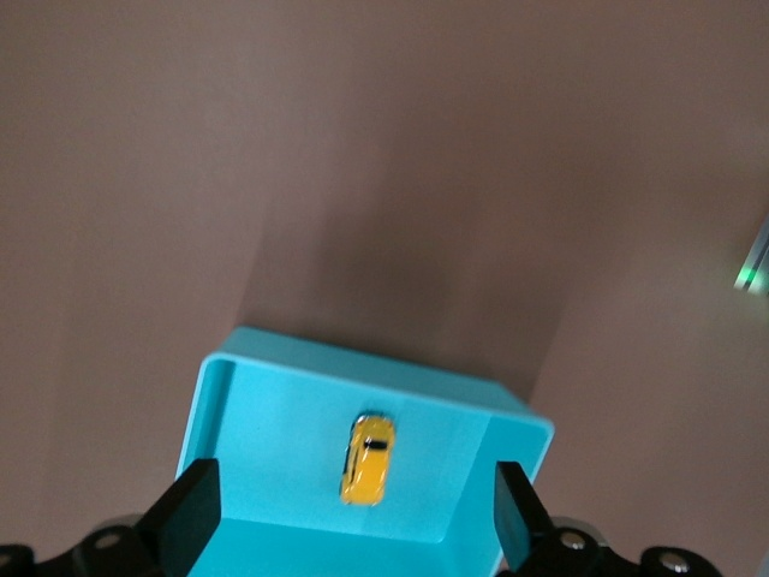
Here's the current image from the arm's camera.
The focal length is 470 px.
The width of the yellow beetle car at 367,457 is 2 in.
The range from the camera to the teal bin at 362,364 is 17 in.
